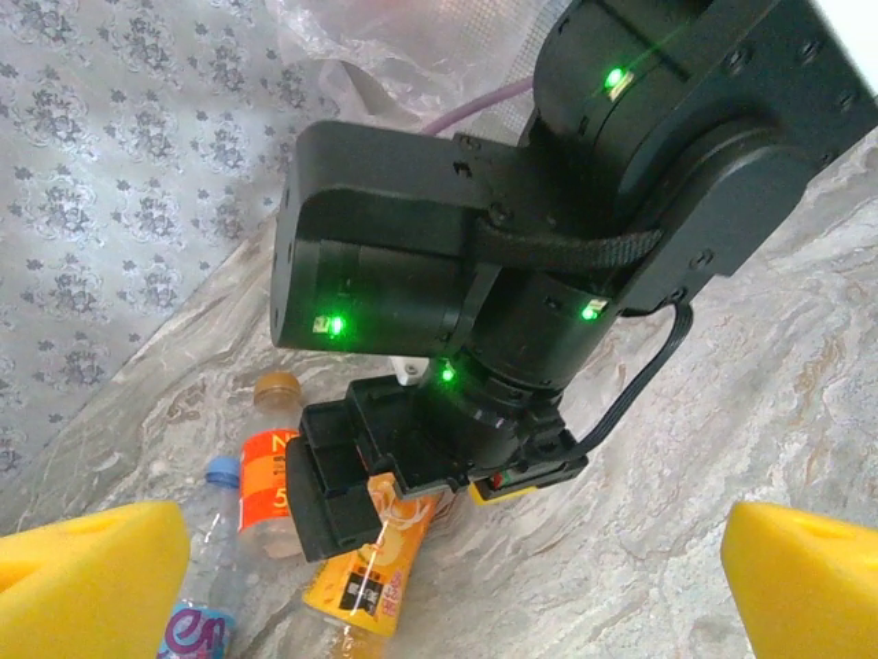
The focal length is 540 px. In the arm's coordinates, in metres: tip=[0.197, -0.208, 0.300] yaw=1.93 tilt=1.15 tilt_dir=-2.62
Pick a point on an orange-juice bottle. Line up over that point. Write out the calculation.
Orange-juice bottle: pixel (349, 618)
Going straight down, the gripper lands: below the image
Error right in the image ≈ -0.142 m
Error up in the image ≈ 0.032 m
Image right, in the arm's axes = (cos(yaw), sin(yaw)) = (cos(1.93), sin(1.93)) = (-0.352, 0.936)
Image up, in the arm's axes = (-sin(yaw), cos(yaw)) = (-0.936, -0.352)
Move = error right · image right + error up · image up = -0.142 · (-0.352, 0.936) + 0.032 · (-0.936, -0.352) = (0.020, -0.144) m
Target = tip + move = (0.197, -0.208) + (0.020, -0.144) = (0.217, -0.352) m
Distance to move = √(0.020² + (-0.144)²) = 0.145 m
Lined up to begin with (within 0.02 m)? 0.145 ≥ 0.02, so no
